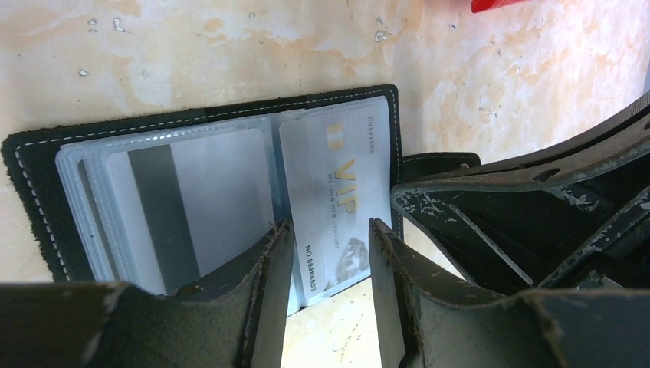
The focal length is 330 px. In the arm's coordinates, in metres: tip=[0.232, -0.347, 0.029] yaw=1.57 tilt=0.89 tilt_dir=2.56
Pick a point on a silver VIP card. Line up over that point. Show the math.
Silver VIP card: at (336, 176)
Going straight down, the gripper lands at: (317, 221)
Error right in the image ≈ 0.011 m
Error up in the image ≈ 0.021 m
Image right, in the arm's axes = (cos(yaw), sin(yaw)) = (cos(1.57), sin(1.57)) = (0.001, 1.000)
Image up, in the arm's axes = (-sin(yaw), cos(yaw)) = (-1.000, 0.001)
Move = error right × image right + error up × image up = 0.011 × (0.001, 1.000) + 0.021 × (-1.000, 0.001) = (-0.021, 0.011) m
Goal = tip + move = (0.232, -0.347) + (-0.021, 0.011) = (0.211, -0.336) m
Distance to move = √((-0.021)² + 0.011²) = 0.024 m
Lined up to begin with (within 0.02 m)? 0.024 ≥ 0.02, so no
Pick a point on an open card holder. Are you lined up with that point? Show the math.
Open card holder: at (46, 162)
Going straight down, the gripper lands at: (317, 221)
Error right in the image ≈ -0.097 m
Error up in the image ≈ 0.033 m
Image right, in the arm's axes = (cos(yaw), sin(yaw)) = (cos(1.57), sin(1.57)) = (0.001, 1.000)
Image up, in the arm's axes = (-sin(yaw), cos(yaw)) = (-1.000, 0.001)
Move = error right × image right + error up × image up = -0.097 × (0.001, 1.000) + 0.033 × (-1.000, 0.001) = (-0.033, -0.097) m
Goal = tip + move = (0.232, -0.347) + (-0.033, -0.097) = (0.199, -0.444) m
Distance to move = √((-0.033)² + (-0.097)²) = 0.102 m
Lined up (within 0.02 m)? 0.102 ≥ 0.02, so no
